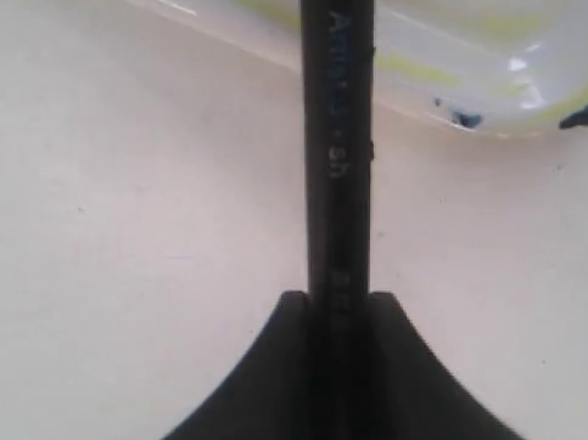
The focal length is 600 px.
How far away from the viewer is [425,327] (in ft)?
0.498

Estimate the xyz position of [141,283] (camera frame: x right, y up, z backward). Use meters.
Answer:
(-0.035, -0.015, -0.144)

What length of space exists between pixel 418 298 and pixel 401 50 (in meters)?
0.063

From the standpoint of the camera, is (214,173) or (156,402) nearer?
(214,173)

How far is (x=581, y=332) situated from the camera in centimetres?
15.4

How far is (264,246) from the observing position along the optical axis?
0.141 meters

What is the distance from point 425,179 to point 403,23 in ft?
0.119

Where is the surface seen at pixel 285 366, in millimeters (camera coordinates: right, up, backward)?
(-1, -20, -86)

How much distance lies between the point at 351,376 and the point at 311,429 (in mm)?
20

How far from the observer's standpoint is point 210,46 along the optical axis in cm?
12.1

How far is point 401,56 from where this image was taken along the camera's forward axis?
0.378ft

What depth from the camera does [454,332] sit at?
6.01 inches

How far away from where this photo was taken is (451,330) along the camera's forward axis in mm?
152

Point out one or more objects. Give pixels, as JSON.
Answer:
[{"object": "brush", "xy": [339, 94]}]

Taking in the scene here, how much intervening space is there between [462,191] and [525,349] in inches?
1.93

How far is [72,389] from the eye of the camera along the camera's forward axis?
0.157 meters

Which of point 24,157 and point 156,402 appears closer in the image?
point 24,157

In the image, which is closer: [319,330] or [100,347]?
[319,330]
